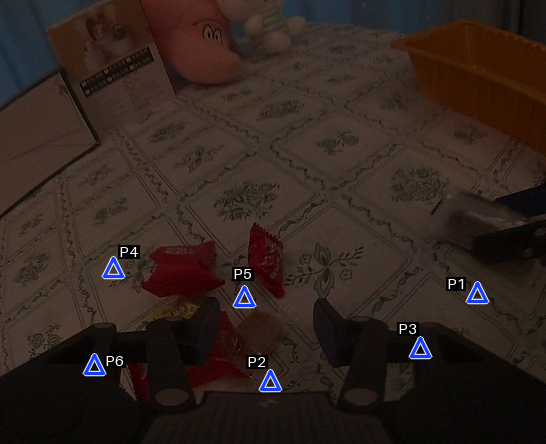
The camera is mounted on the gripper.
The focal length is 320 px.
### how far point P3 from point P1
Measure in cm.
approximately 11.7 cm

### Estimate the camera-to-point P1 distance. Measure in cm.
approximately 16.5 cm

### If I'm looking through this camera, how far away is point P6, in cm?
approximately 6.6 cm

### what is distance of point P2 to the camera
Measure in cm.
approximately 15.8 cm

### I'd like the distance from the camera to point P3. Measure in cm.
approximately 8.2 cm

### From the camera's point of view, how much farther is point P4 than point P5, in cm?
approximately 3.6 cm

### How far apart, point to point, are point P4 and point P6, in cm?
approximately 18.8 cm

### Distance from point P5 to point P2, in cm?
approximately 5.7 cm

